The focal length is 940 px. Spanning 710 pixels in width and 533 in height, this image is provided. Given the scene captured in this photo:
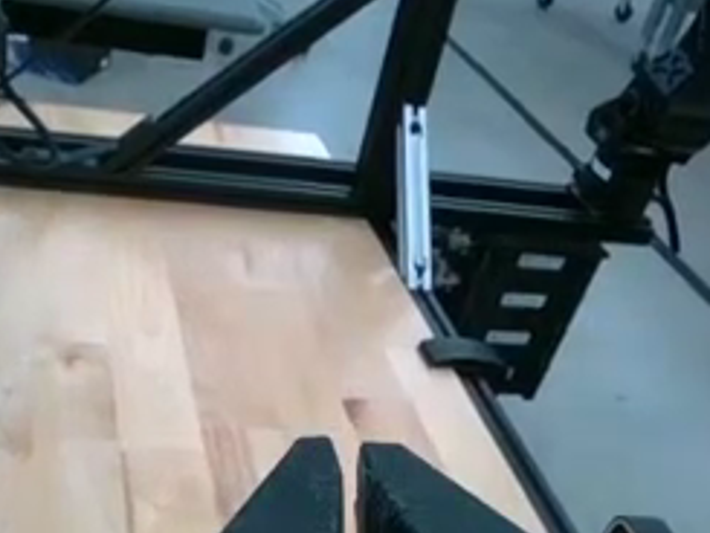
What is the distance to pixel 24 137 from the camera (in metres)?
0.751

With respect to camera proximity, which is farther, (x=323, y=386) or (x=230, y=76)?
(x=230, y=76)

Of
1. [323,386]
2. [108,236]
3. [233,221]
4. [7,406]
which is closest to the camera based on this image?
[7,406]

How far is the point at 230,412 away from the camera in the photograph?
0.546 metres

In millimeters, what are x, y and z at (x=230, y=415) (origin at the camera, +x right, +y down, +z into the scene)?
(-74, 88, 543)

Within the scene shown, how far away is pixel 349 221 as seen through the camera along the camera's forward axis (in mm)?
808

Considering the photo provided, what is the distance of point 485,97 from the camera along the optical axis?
3.945 m

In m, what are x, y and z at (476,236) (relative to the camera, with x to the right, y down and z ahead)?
(0.106, -0.027, 0.866)

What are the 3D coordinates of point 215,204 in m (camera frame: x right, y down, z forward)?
(-0.117, -0.051, 0.771)

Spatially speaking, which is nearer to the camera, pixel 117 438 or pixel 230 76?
pixel 117 438

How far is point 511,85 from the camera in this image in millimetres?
4126

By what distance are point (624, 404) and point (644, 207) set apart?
158.3cm

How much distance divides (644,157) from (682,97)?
0.256 ft

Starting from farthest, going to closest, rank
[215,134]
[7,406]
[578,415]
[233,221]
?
[578,415]
[215,134]
[233,221]
[7,406]

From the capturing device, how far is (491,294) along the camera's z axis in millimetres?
895

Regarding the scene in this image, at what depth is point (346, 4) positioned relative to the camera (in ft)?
2.441

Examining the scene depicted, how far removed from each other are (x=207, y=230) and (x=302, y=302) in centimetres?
11.3

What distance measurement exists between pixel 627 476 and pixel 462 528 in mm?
2195

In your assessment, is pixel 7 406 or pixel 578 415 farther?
pixel 578 415

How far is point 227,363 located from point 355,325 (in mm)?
113

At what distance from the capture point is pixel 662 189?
37.25 inches

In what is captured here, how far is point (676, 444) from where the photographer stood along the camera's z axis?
2301 mm

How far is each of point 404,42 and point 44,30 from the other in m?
0.423
